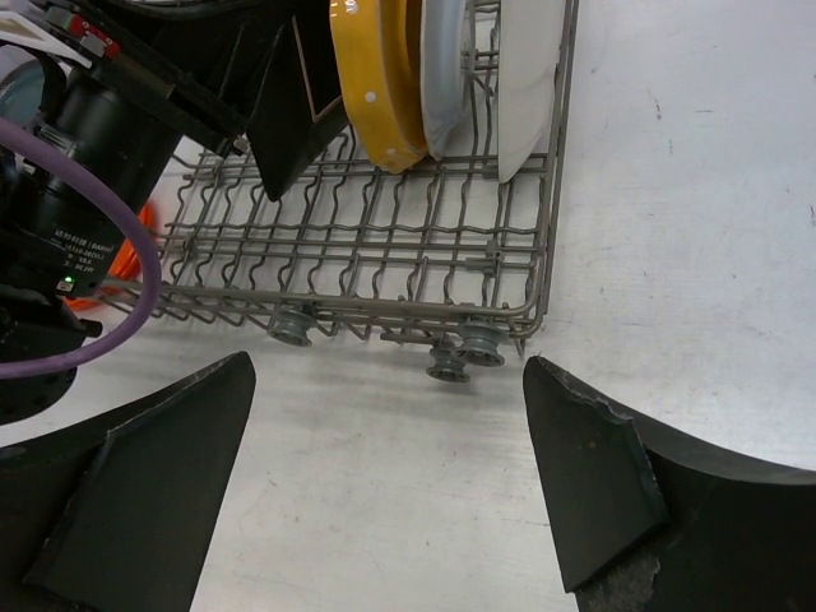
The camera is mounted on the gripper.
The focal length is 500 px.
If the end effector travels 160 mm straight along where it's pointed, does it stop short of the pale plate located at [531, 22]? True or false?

true

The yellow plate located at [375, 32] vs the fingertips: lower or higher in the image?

The yellow plate located at [375, 32] is higher in the image.

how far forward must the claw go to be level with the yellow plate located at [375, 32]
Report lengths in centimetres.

Roughly 22.7 cm ahead of the tips.

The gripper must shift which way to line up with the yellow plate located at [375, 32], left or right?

The yellow plate located at [375, 32]? left.

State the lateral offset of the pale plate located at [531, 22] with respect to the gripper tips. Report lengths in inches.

For the pale plate located at [531, 22]: 2.8 in to the right.

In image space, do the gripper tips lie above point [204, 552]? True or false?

True.

